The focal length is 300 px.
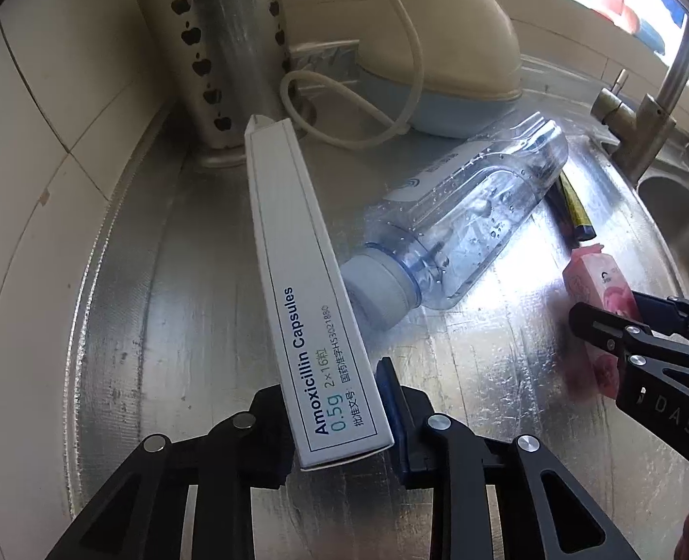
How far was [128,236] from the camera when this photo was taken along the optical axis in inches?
5.62

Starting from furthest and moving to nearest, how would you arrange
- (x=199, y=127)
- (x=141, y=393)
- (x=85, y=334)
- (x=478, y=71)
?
(x=199, y=127) > (x=478, y=71) > (x=141, y=393) > (x=85, y=334)

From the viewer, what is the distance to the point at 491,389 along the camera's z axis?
122mm

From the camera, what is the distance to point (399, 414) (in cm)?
8.0

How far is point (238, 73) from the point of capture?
0.155 metres

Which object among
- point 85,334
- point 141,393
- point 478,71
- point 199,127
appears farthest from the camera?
point 199,127

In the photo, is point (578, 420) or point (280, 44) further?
point (280, 44)

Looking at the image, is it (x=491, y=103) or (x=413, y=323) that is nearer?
(x=413, y=323)

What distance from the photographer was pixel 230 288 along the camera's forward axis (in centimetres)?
15.6

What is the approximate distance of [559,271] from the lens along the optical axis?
0.492ft

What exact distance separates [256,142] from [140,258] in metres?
0.109

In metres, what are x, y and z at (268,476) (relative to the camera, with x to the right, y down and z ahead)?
(-0.019, 0.048, 0.060)

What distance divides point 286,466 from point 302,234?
0.066m

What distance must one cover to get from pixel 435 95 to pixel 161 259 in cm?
21.0

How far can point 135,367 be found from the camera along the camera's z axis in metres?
0.131

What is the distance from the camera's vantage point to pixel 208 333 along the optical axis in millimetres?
144

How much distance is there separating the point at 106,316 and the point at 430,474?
0.515ft

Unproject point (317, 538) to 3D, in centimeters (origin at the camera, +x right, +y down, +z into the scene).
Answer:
(-1.1, 11.2, 9.3)

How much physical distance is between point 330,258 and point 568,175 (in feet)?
0.794

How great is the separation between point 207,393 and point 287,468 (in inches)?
3.21

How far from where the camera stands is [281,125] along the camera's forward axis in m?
0.114

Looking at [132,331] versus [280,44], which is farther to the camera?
[280,44]

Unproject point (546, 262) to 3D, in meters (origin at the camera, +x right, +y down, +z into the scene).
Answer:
(0.124, -0.012, 0.154)
